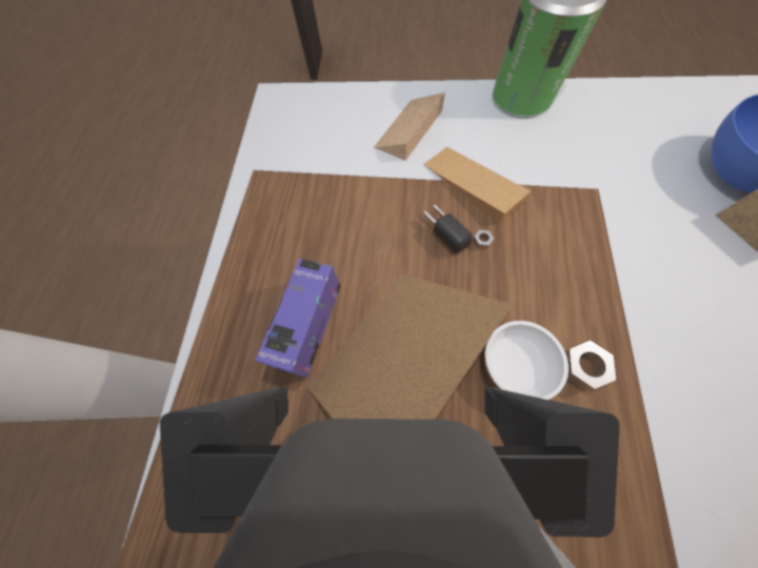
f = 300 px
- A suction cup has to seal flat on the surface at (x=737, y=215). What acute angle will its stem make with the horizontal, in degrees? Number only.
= 0
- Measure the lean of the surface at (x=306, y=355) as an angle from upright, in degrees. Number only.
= 0
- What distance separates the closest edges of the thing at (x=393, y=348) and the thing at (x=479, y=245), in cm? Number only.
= 6.9
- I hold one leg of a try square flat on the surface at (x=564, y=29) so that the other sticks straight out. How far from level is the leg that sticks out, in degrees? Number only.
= 0
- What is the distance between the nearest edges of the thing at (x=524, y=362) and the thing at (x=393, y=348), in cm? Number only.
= 0.6
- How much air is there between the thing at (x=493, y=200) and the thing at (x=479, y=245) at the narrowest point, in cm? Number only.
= 2.0
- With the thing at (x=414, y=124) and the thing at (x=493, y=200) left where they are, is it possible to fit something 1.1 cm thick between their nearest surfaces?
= yes
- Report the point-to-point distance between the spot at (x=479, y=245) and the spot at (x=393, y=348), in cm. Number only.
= 14.0
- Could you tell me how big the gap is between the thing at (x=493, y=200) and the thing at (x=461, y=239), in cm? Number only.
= 3.7
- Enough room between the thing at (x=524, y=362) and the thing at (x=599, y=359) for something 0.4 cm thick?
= yes
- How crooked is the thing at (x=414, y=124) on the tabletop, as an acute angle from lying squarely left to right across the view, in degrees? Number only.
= 59
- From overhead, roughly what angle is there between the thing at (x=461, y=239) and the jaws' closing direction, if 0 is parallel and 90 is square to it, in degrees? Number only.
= 53
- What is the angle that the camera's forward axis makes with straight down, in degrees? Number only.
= 23
